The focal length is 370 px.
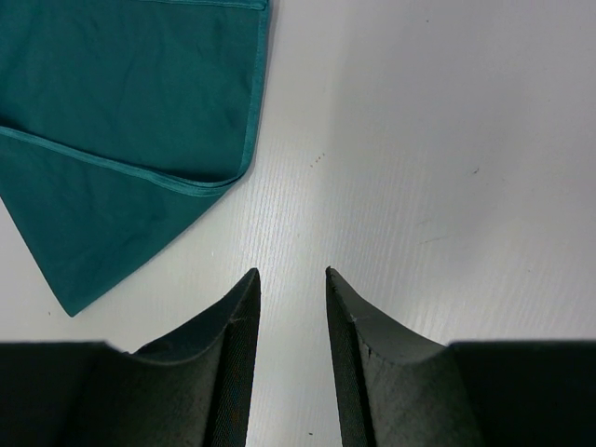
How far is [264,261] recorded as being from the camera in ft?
0.956

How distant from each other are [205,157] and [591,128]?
25.6 centimetres

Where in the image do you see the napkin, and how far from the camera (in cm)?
[122, 122], 31.0 cm

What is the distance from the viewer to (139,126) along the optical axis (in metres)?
0.305

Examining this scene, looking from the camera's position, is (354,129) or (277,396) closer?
(354,129)

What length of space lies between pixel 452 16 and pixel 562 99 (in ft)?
0.266

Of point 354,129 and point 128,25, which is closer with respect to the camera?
point 354,129

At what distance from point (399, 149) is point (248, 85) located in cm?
11.9

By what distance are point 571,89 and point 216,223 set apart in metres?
0.253

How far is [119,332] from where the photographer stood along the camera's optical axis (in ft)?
1.184

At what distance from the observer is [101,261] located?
13.64 inches

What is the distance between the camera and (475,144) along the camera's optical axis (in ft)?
0.746

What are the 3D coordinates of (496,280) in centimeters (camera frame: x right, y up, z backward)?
(13.2, -3.7, -23.8)

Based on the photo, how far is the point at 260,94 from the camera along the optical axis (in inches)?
10.46

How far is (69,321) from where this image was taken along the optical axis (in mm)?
383

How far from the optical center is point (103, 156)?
12.74 inches

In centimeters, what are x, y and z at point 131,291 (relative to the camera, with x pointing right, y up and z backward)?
(-15.6, -6.3, -34.4)

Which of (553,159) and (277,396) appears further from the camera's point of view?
(277,396)
